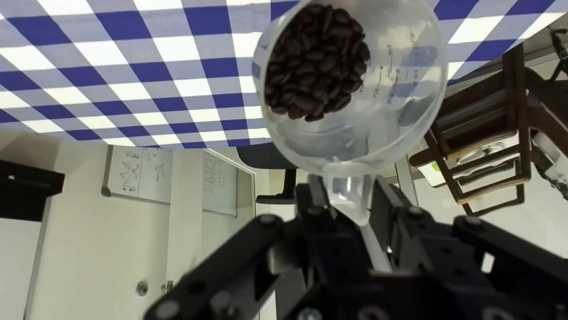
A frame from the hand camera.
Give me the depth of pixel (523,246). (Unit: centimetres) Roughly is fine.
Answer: 11 centimetres
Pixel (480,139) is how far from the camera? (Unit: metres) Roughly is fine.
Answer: 1.15 metres
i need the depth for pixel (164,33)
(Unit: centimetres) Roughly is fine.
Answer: 35 centimetres
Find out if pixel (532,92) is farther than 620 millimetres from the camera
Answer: Yep
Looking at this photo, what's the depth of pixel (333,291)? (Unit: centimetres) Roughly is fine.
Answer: 8 centimetres
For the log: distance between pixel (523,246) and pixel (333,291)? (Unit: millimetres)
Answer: 71 millimetres
